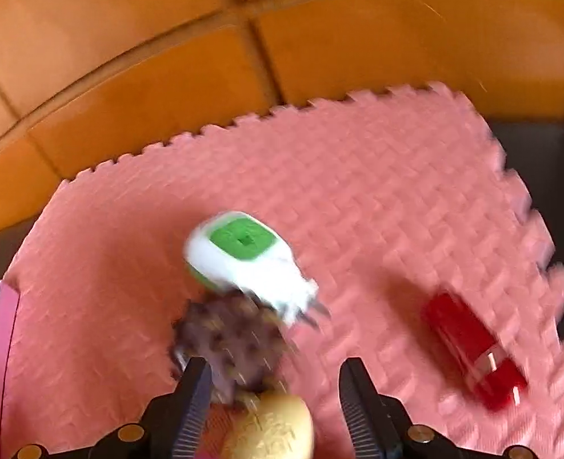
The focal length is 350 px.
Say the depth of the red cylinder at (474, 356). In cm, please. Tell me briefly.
The depth is 13.3 centimeters.
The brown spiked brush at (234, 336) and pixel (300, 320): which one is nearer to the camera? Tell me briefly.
The brown spiked brush at (234, 336) is nearer the lens.
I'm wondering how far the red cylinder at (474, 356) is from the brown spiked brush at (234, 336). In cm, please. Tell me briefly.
That's roughly 11.1 centimeters.
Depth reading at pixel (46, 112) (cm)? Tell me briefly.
Around 41.4 centimeters.
